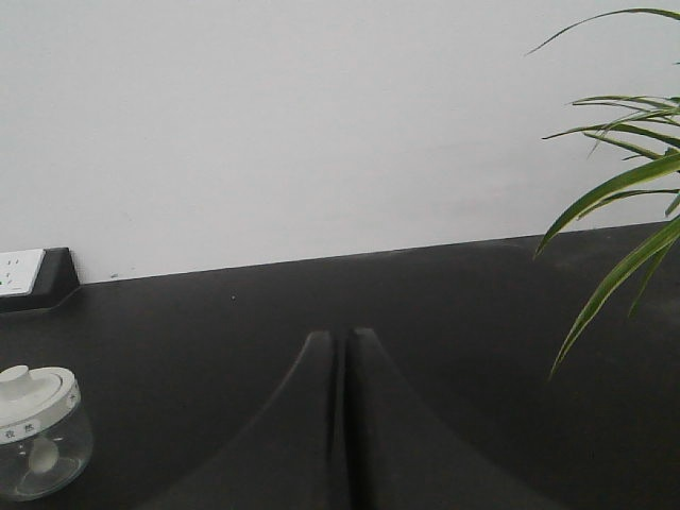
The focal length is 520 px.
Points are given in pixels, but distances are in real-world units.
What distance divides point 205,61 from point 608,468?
2.272 feet

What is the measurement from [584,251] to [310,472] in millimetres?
793

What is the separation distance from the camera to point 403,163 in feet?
2.767

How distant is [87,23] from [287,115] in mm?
302

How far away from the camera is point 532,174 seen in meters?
0.862

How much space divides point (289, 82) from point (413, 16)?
0.202 m

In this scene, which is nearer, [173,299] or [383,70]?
[173,299]

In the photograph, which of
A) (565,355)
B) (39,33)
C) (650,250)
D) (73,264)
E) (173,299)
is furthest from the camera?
(73,264)

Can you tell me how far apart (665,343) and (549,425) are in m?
0.188

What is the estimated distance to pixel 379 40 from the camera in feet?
2.560

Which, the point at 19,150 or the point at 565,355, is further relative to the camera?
the point at 19,150

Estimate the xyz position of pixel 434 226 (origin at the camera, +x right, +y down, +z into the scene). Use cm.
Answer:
(15.6, -0.6, 88.2)

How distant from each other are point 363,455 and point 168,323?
24.17 inches

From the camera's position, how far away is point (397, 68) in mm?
795

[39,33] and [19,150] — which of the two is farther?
[19,150]

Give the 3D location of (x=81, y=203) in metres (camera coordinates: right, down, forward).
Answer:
(-0.407, -0.042, 0.844)

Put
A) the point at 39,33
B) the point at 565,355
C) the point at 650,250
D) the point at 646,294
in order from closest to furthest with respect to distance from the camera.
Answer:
the point at 650,250 → the point at 565,355 → the point at 646,294 → the point at 39,33

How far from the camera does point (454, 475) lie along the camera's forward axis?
0.066 meters

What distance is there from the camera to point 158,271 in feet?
2.879

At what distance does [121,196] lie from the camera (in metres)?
0.842

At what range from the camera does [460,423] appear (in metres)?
0.438

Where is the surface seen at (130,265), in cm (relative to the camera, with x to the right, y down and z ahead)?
(-34.6, 5.8, 88.1)

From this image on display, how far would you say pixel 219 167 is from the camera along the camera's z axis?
0.832 metres
